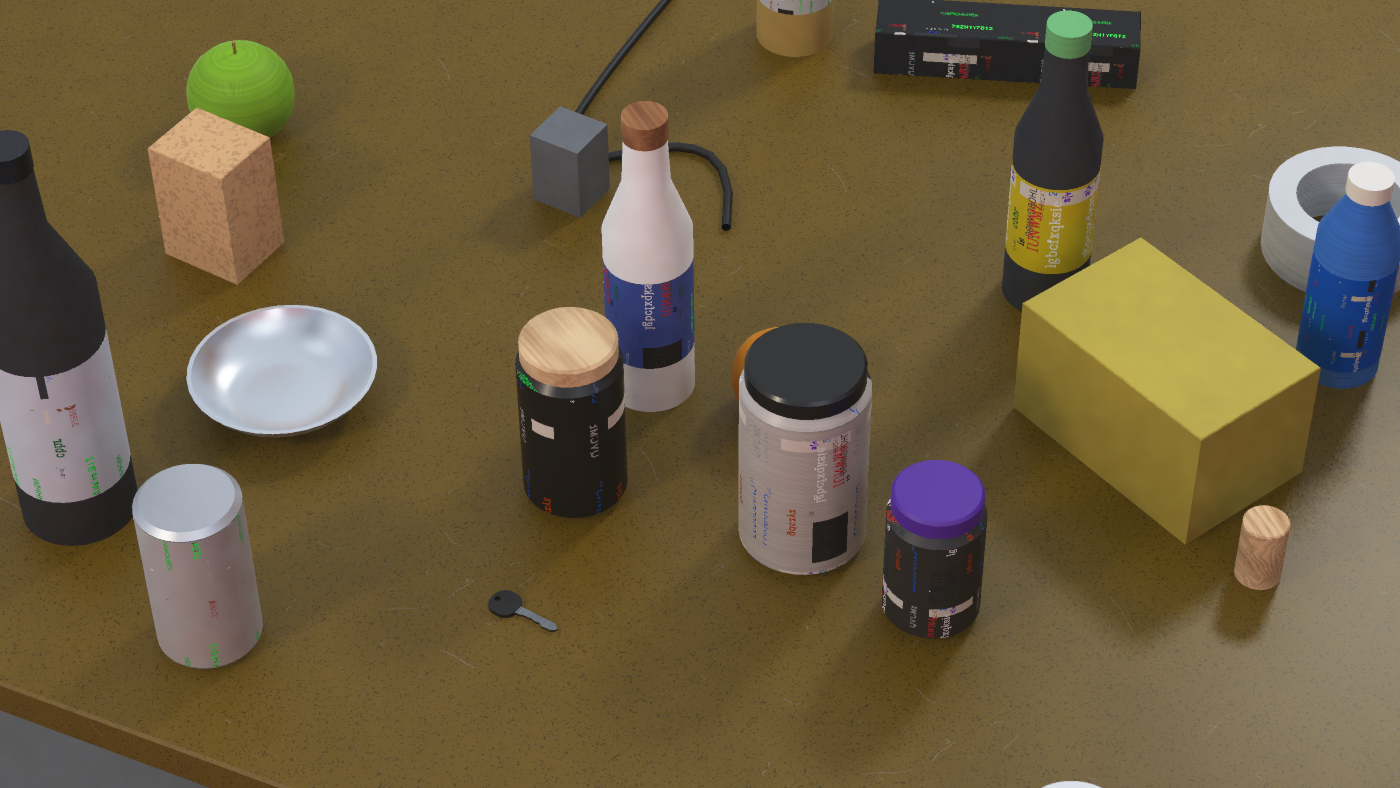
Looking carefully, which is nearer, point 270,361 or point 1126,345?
point 1126,345

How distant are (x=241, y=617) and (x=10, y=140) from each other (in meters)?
0.323

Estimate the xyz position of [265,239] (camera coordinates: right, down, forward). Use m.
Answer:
(-0.311, -0.110, 2.123)

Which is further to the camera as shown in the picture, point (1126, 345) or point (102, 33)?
point (102, 33)

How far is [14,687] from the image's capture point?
1842mm

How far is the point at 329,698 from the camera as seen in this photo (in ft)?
6.012

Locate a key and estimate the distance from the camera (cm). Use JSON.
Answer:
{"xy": [514, 607], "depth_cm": 188.2}

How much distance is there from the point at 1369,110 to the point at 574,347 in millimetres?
724

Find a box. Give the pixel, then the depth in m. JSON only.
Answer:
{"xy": [1164, 388], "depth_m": 1.890}

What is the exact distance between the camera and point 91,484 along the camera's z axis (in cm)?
189.7

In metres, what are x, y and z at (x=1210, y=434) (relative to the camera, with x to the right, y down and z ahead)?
(0.320, 0.025, 1.860)

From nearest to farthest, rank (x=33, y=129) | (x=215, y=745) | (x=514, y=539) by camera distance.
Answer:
1. (x=215, y=745)
2. (x=514, y=539)
3. (x=33, y=129)

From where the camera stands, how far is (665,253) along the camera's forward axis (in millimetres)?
1922

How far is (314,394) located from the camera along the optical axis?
2.025 metres

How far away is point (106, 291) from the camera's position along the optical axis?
211.0 cm

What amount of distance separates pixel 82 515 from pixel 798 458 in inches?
18.40

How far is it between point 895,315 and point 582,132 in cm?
26.5

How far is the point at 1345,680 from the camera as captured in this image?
6.026 ft

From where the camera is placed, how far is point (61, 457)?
1.874m
